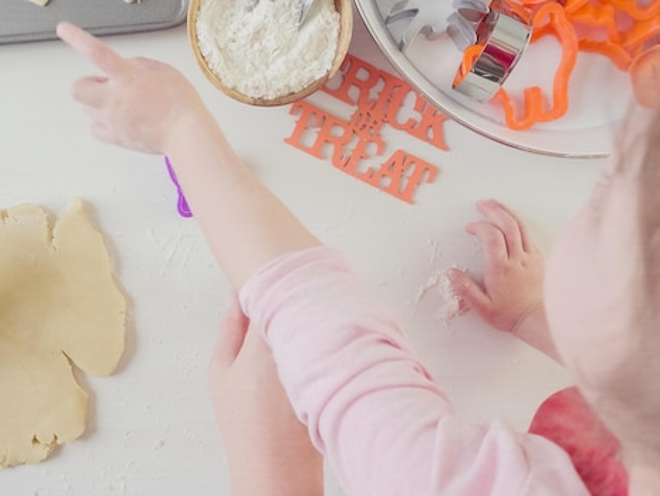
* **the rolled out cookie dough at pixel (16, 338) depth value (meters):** 0.988
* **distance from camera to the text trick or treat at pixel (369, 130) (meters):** 0.996
